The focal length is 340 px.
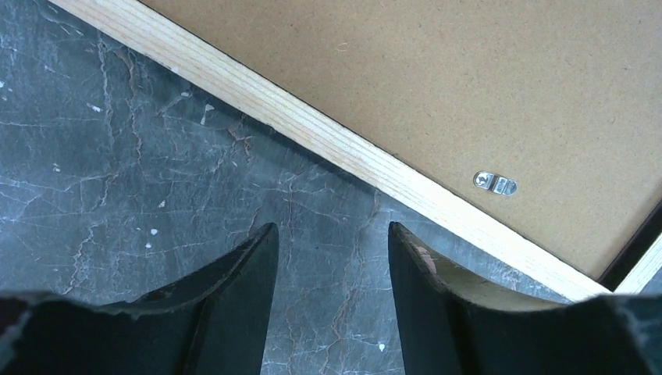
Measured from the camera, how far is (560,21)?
0.465ft

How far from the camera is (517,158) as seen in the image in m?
0.156

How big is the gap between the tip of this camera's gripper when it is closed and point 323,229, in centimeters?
1.4

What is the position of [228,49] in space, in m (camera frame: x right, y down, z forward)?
(-0.041, -0.052, 0.126)

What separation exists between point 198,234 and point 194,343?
0.101 metres

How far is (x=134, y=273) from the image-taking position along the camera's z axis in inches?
6.07

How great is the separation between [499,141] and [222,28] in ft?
0.410

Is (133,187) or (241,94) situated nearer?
(241,94)

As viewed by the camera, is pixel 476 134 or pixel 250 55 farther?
pixel 476 134

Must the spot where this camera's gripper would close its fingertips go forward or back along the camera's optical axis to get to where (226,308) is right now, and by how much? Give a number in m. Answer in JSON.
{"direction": "back", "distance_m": 0.071}

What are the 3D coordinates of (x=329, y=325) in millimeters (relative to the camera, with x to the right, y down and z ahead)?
(-4, 72, 178)

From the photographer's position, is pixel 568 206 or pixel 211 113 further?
pixel 568 206

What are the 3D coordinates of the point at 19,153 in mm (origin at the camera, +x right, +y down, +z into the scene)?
(-127, -14, 134)

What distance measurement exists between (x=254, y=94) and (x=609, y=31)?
155 millimetres

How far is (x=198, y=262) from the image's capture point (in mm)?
158

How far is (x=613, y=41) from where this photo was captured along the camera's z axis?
0.485 feet

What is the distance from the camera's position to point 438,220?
0.149m

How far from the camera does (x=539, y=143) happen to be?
15.6 cm

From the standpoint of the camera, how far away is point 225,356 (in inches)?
3.04

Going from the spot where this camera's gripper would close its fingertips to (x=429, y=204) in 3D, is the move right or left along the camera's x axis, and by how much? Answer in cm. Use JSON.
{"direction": "right", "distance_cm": 4.2}

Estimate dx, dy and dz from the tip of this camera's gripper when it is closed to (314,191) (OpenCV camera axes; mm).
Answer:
(-8, -17, 8)

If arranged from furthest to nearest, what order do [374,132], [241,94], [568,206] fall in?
[568,206] → [374,132] → [241,94]

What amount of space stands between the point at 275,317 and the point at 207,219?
6.1cm

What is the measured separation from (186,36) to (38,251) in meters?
0.115

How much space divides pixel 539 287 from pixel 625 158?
7.8 centimetres

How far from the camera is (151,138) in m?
0.140

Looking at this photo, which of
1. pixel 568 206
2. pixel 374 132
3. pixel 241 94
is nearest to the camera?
pixel 241 94
